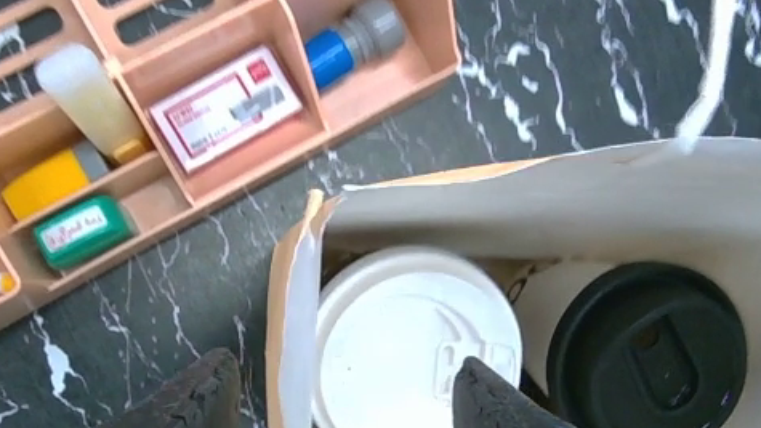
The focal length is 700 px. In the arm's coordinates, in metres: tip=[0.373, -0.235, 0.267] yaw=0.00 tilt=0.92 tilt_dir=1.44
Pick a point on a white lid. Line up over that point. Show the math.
White lid: pixel (415, 311)
Spot straight below the gripper: (275, 330)
Gap right in the image: about 0.043 m
Gap up in the image: about 0.011 m
Image right, in the arm's axes = (cos(yaw), sin(yaw)) = (cos(0.00), sin(0.00)) = (1.000, 0.000)
Image up, in the arm's axes = (-sin(yaw), cos(yaw)) = (0.000, 1.000)
Move = gap right * image right + gap up * image up = 0.043 * (1.000, 0.000) + 0.011 * (0.000, 1.000) = (0.043, 0.011) m
Goal = tip + move = (0.373, -0.235) + (0.043, 0.011) = (0.416, -0.224) m
Distance to move = sqrt(0.043^2 + 0.011^2) = 0.044 m
Lined up already (within 0.02 m)? 0.044 >= 0.02, so no
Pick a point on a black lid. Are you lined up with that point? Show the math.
Black lid: pixel (648, 363)
Spot straight below the gripper: (275, 330)
Gap right in the image: about 0.141 m
Gap up in the image: about -0.010 m
Image right, in the arm's axes = (cos(yaw), sin(yaw)) = (cos(0.00), sin(0.00)) = (1.000, 0.000)
Image up, in the arm's axes = (-sin(yaw), cos(yaw)) = (0.000, 1.000)
Move = gap right * image right + gap up * image up = 0.141 * (1.000, 0.000) + (-0.010) * (0.000, 1.000) = (0.141, -0.010) m
Goal = tip + move = (0.373, -0.235) + (0.141, -0.010) = (0.514, -0.245) m
Distance to move = sqrt(0.141^2 + (-0.010)^2) = 0.141 m
Lined up (within 0.02 m)? 0.141 >= 0.02, so no
